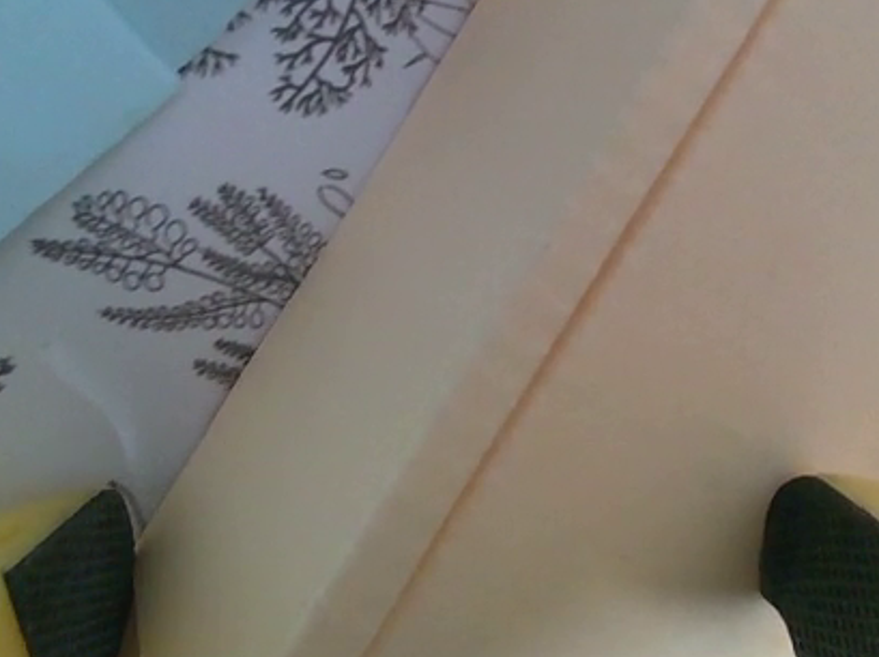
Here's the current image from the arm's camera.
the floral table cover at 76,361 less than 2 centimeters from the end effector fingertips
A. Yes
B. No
B
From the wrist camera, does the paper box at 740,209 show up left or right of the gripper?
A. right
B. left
A
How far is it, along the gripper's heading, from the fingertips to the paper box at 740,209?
5 millimeters
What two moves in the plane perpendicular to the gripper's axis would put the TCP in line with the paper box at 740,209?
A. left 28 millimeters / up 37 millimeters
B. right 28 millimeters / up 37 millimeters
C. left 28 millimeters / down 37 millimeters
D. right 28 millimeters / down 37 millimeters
B
